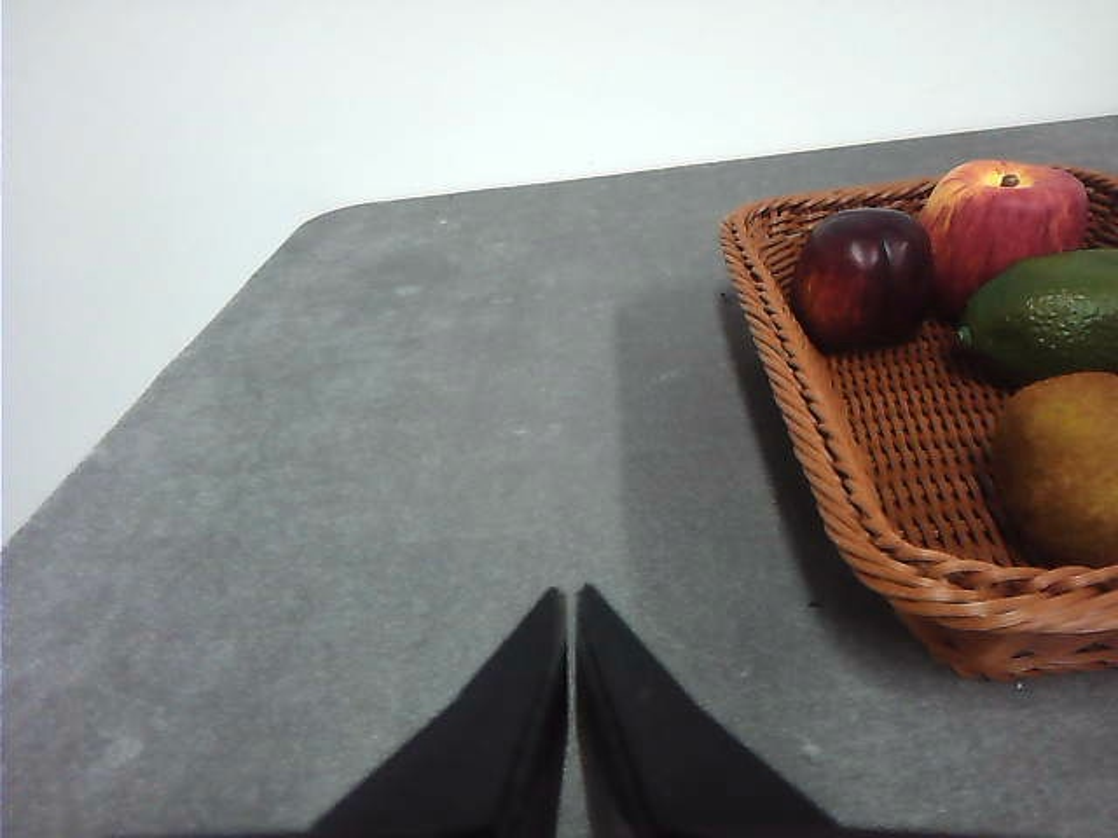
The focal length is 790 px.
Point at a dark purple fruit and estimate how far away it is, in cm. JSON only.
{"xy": [863, 276], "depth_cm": 34.6}
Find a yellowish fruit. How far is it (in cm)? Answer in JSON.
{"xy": [1061, 467], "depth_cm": 23.6}
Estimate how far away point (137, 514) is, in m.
0.360
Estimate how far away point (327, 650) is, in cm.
27.9
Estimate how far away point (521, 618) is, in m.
0.280
